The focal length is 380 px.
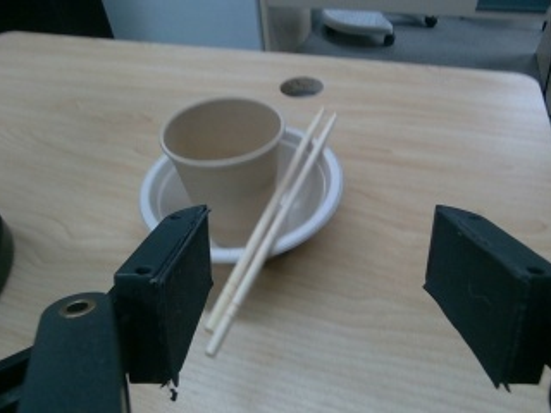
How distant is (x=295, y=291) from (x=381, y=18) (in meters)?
2.029

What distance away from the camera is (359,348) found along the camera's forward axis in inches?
8.34

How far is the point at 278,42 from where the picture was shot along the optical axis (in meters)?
1.701

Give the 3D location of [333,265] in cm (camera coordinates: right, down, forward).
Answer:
(3.9, 4.0, 25.3)

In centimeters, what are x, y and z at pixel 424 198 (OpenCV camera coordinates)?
(11.7, -0.6, 29.0)

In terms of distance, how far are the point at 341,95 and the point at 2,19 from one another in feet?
5.089

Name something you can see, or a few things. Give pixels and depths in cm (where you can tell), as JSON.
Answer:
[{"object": "wooden table", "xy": [54, 121], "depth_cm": 42.3}, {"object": "white plate", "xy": [315, 202]}, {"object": "chopsticks", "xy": [269, 228]}]

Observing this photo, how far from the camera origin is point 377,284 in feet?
0.786

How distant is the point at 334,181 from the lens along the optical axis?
25.5cm

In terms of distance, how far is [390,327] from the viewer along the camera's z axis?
8.61 inches

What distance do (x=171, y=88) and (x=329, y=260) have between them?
315mm

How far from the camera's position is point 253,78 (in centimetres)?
45.7

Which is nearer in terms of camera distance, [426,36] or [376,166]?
[376,166]

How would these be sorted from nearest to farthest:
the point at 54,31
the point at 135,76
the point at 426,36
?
1. the point at 135,76
2. the point at 54,31
3. the point at 426,36

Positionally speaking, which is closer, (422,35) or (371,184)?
(371,184)

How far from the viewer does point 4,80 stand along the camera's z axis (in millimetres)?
516

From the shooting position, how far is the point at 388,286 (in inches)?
9.38

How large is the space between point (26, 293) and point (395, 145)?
0.313 m
